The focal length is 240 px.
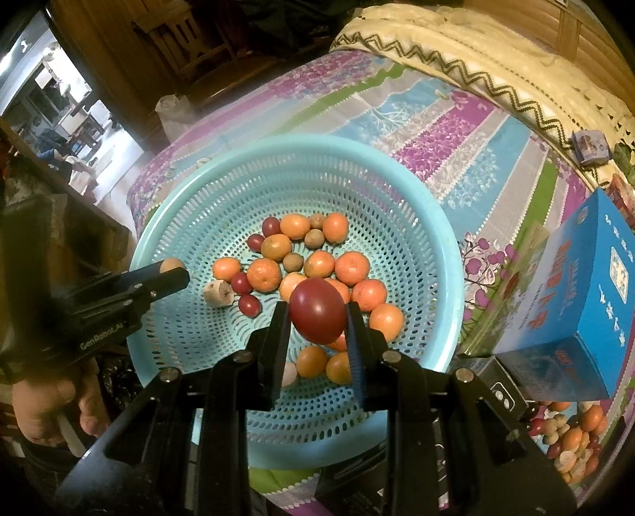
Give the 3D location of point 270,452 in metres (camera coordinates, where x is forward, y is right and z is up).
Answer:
(0.142, -0.034, -0.158)

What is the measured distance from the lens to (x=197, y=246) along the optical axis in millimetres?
312

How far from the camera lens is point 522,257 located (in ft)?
0.80

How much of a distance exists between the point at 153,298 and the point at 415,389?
17.1 cm

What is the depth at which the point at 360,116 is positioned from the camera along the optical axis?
16.60 inches

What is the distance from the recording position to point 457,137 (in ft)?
1.22

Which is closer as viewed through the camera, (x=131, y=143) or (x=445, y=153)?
(x=445, y=153)

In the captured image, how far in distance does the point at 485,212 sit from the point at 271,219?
1.056ft

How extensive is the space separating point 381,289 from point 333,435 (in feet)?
0.51

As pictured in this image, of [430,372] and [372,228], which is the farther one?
[372,228]

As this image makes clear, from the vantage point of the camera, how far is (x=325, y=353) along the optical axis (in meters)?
0.25

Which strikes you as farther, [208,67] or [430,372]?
[208,67]

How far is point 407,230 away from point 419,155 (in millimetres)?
212

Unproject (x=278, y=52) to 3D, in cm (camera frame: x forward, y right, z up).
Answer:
(81.1, -15.4, 89.1)

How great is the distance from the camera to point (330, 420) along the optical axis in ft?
0.60

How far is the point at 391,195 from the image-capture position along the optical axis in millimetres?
244

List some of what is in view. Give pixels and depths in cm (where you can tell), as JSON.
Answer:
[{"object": "blue box", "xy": [587, 302]}, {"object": "light blue perforated basket", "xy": [429, 222], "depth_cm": 20.2}, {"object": "pale chunk", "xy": [217, 294], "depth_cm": 28.4}, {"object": "dark red fruit", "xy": [318, 310], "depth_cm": 10.9}, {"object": "brown fruit", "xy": [172, 264], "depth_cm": 18.1}]

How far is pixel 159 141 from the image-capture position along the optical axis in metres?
1.12
